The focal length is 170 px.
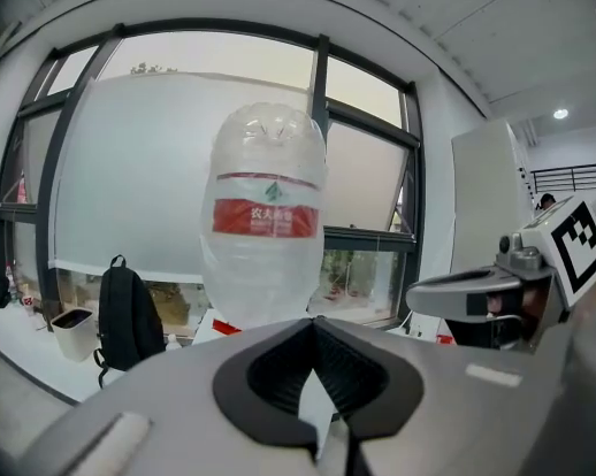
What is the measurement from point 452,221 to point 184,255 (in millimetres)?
1651

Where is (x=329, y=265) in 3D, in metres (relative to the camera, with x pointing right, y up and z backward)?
(0.212, -0.184, -1.149)

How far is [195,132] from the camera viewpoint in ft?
2.621

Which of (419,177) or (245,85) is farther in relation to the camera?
(419,177)

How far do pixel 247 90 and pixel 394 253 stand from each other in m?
1.586

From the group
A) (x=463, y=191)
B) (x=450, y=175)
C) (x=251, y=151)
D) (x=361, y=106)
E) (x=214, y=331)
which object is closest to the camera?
(x=251, y=151)

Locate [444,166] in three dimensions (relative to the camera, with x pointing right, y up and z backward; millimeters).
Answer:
(1051, 523, -952)

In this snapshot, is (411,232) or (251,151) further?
(411,232)

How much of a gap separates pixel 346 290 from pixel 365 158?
0.980m

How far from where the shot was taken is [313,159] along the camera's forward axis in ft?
1.030

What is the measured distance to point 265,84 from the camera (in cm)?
87.0

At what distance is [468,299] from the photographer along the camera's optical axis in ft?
0.306

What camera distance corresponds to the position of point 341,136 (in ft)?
3.439

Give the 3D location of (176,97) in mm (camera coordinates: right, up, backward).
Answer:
(-732, 818, -742)

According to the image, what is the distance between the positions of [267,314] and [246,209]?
0.185m

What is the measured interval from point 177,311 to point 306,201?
1.058 meters

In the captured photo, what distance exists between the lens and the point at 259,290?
11.06 inches

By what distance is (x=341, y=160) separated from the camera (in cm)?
106.5

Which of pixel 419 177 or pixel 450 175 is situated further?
pixel 419 177

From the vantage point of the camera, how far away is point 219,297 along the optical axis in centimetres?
28.6

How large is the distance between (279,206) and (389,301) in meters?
1.510

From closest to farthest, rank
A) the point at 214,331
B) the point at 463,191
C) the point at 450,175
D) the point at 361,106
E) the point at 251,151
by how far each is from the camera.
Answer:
the point at 251,151, the point at 214,331, the point at 463,191, the point at 450,175, the point at 361,106

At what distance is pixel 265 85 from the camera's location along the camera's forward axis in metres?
0.870
